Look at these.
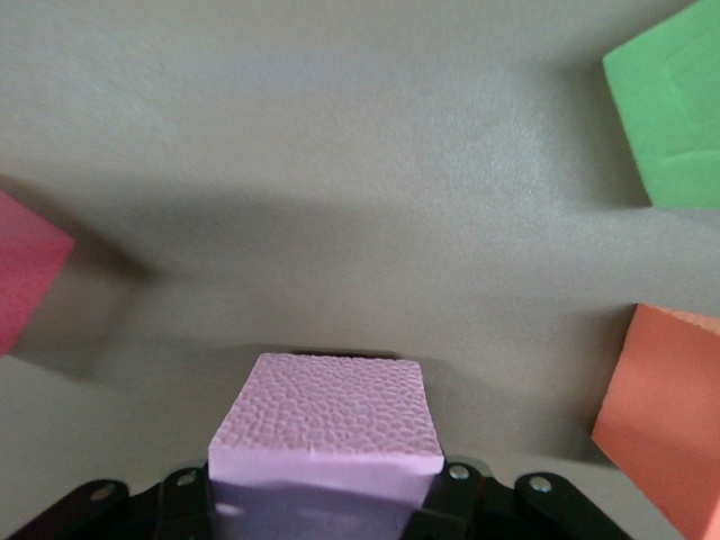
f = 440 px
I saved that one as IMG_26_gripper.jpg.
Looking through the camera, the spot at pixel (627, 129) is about 159mm away.
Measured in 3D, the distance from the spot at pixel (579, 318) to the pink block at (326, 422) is 112mm.
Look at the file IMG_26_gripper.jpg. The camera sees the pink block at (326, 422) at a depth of 125mm.
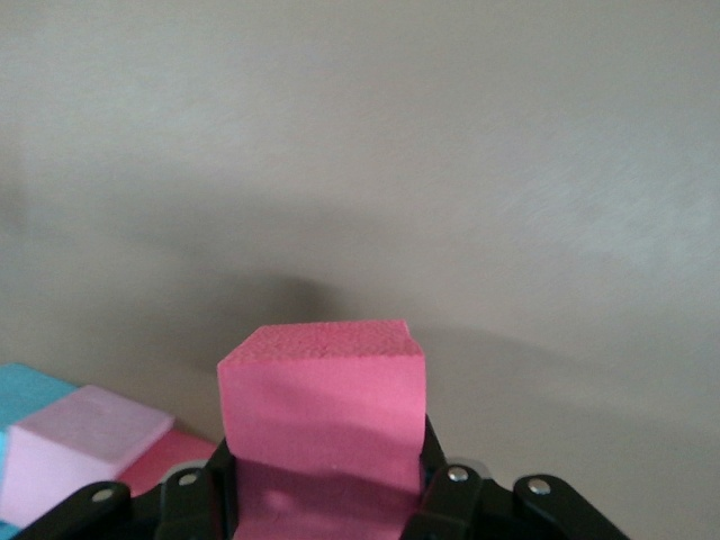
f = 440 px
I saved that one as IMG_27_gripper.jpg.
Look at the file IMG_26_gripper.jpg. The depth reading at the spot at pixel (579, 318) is 174mm.
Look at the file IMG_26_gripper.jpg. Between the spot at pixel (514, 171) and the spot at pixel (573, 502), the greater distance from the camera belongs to the spot at pixel (514, 171).
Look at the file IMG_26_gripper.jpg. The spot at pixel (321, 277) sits 171mm from the camera.
